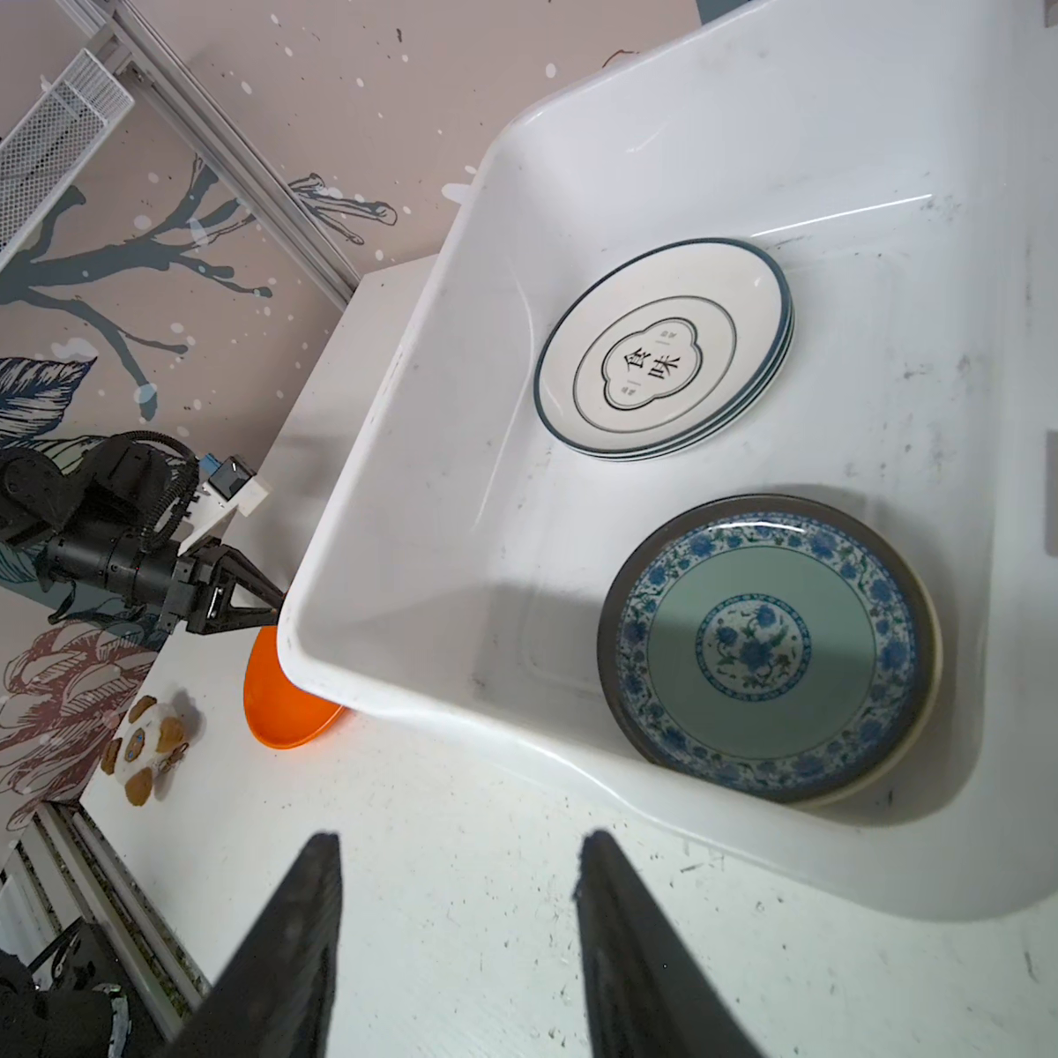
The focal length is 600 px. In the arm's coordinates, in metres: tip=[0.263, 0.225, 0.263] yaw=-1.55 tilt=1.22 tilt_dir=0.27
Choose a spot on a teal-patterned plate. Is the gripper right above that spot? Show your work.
Teal-patterned plate: at (768, 651)
Spot straight below the gripper: (782, 963)
Gap right in the picture: about 0.036 m, ignoring height (the point only appears left of the landing spot because of the viewpoint)
Gap up in the picture: about 0.119 m
Picture right, in the arm's axes = (cos(yaw), sin(yaw)) = (cos(-1.55), sin(-1.55)) = (0.021, -1.000)
Picture up, in the arm's axes = (-sin(yaw), cos(yaw)) = (1.000, 0.021)
Move = gap right * picture right + gap up * picture up = 0.036 * (0.021, -1.000) + 0.119 * (1.000, 0.021) = (0.120, -0.034) m
New position = tip + move = (0.263, 0.225) + (0.120, -0.034) = (0.383, 0.191) m
Length of the move = sqrt(0.120^2 + (-0.034)^2) = 0.125 m
Lined up (within 0.02 m)? 0.125 >= 0.02, so no
